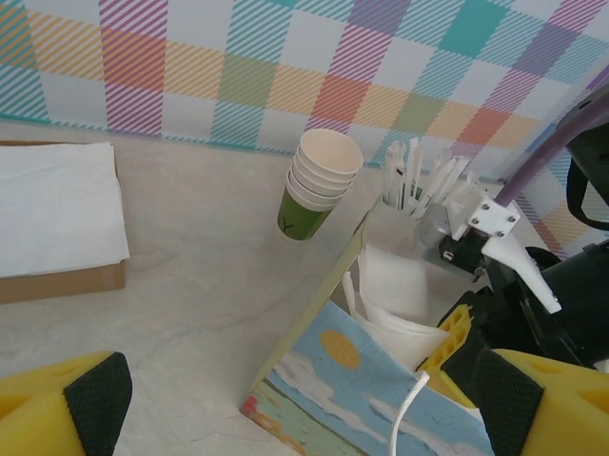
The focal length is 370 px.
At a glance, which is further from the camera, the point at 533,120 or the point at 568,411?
the point at 533,120

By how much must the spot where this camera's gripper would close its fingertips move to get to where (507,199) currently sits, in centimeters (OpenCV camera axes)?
(10.5, -5.1, 9.6)

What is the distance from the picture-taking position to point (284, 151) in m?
0.764

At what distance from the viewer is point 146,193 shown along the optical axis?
570mm

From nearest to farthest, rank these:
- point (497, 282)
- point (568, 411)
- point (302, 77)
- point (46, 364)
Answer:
point (568, 411), point (497, 282), point (46, 364), point (302, 77)

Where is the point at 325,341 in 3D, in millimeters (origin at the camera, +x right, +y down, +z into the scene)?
(18, 74, 245)

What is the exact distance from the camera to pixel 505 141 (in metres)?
0.865

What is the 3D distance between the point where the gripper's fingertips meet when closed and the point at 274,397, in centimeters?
28.3

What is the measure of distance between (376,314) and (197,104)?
1.749 ft

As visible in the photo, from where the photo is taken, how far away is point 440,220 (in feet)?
0.686

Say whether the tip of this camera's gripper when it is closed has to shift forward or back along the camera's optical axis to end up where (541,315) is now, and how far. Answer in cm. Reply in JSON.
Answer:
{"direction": "forward", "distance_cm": 10.2}

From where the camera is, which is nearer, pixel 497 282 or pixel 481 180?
pixel 497 282

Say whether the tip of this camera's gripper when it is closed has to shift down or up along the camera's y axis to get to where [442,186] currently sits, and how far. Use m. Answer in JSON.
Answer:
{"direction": "up", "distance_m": 0.094}

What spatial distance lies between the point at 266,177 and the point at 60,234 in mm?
349

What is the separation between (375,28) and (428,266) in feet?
1.521

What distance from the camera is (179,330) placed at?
1.497ft

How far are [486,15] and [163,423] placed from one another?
755 millimetres

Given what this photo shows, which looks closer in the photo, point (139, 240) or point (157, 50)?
point (139, 240)

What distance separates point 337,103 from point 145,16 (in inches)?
13.51

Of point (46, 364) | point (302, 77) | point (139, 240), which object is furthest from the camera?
point (302, 77)

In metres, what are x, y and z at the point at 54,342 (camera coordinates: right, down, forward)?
(-0.267, 0.124, 0.405)

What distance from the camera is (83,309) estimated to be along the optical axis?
0.435 m

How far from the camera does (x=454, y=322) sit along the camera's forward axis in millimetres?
254

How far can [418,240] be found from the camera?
219 millimetres

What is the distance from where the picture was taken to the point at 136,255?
0.500 m

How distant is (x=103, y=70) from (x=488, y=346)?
0.627m

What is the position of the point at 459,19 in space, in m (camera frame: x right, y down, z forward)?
(0.264, -0.347, 0.610)
